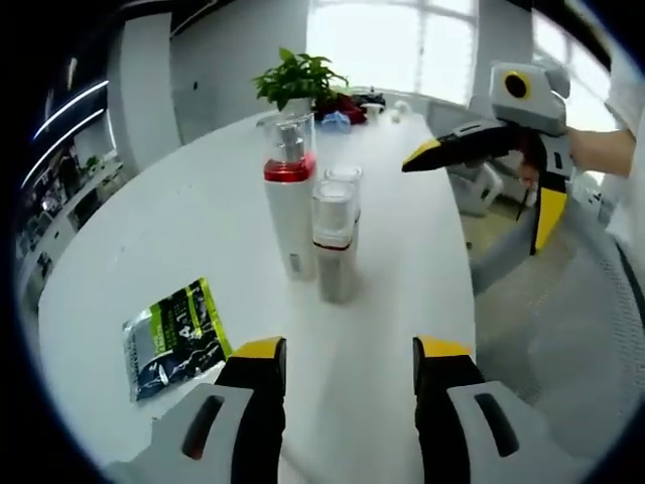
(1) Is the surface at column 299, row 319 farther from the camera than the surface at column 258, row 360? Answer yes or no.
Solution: Yes
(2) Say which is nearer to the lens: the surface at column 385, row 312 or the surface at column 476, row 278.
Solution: The surface at column 385, row 312
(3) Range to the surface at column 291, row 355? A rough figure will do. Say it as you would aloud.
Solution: Seventeen centimetres
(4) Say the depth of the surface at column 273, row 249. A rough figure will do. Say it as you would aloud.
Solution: Twenty-seven centimetres
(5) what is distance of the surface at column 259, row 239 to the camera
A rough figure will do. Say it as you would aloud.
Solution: Twenty-eight centimetres
